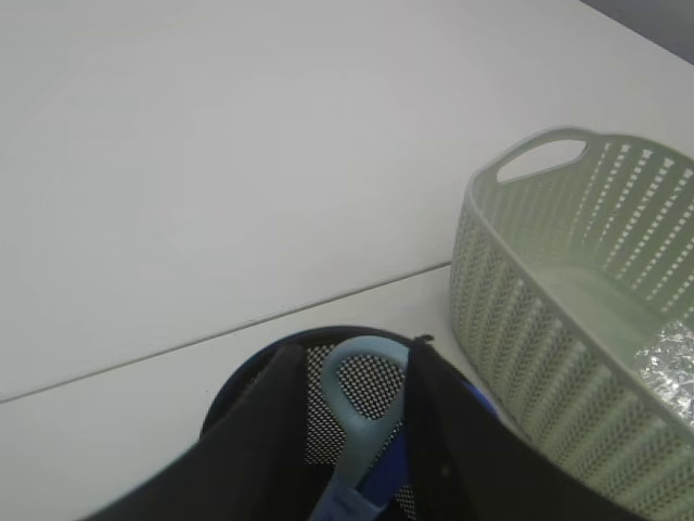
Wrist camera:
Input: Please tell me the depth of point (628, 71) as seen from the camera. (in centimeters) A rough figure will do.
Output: approx. 58 centimeters
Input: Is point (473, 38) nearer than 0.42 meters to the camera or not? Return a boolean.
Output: false
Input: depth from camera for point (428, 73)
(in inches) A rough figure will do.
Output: approx. 20 inches
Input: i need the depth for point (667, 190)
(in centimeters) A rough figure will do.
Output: approx. 31 centimeters
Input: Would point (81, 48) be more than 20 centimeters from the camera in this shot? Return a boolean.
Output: true
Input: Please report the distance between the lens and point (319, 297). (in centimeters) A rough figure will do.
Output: approx. 30 centimeters
